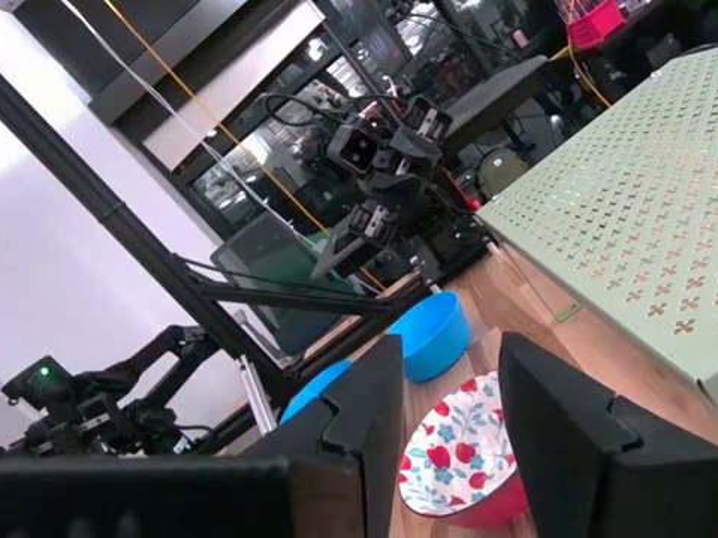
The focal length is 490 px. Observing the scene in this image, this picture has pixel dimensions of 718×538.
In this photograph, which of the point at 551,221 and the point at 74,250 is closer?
the point at 551,221

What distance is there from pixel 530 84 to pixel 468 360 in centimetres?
81.0

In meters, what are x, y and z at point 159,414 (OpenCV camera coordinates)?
(-0.355, 0.262, 0.909)

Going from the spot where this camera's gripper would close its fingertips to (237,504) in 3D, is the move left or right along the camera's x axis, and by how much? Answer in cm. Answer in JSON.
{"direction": "left", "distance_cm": 3.1}

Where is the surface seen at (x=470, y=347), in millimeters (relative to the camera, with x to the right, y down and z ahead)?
(127, 89, 540)

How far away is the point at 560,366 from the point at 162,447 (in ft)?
3.12

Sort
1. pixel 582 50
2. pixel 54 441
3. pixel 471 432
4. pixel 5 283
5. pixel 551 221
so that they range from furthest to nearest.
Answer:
pixel 582 50
pixel 5 283
pixel 54 441
pixel 471 432
pixel 551 221

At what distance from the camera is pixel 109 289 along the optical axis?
2.05 meters

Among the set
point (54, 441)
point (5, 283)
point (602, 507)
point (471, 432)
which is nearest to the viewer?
point (602, 507)

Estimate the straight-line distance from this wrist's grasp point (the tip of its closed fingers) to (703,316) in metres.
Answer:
0.10

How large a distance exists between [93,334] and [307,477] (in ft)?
7.35

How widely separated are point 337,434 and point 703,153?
262mm

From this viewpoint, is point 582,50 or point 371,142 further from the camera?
point 582,50

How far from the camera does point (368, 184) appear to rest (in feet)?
1.91

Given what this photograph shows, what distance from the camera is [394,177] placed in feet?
1.87

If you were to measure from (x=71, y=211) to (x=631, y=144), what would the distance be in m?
2.17

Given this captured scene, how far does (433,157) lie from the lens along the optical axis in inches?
21.77

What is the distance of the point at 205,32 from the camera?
2.11 meters

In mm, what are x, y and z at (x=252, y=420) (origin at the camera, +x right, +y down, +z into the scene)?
(-188, 272, 891)

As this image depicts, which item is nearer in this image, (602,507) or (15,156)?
(602,507)

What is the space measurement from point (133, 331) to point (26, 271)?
0.43 metres

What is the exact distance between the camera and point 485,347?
0.52 meters

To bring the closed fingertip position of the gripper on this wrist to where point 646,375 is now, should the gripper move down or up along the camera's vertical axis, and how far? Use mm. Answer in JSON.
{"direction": "down", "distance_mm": 58}

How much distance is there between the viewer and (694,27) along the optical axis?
184.1 centimetres

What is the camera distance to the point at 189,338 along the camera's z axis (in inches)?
37.16

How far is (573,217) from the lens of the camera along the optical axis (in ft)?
0.93

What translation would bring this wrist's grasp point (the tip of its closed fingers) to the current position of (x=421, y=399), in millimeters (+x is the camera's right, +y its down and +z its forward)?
(46, 122, 413)
